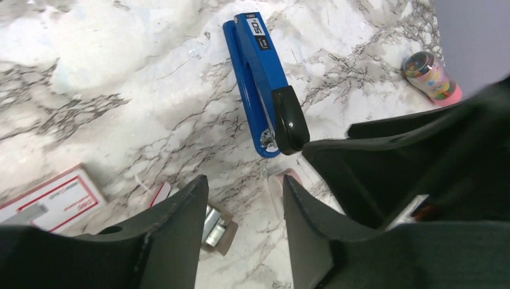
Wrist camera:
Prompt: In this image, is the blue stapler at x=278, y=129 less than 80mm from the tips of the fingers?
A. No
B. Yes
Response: A

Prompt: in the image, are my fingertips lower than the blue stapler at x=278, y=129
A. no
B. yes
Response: B

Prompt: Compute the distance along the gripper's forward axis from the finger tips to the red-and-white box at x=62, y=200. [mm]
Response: 15mm

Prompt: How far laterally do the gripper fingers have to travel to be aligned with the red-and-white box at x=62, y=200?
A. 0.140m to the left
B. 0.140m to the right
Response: A

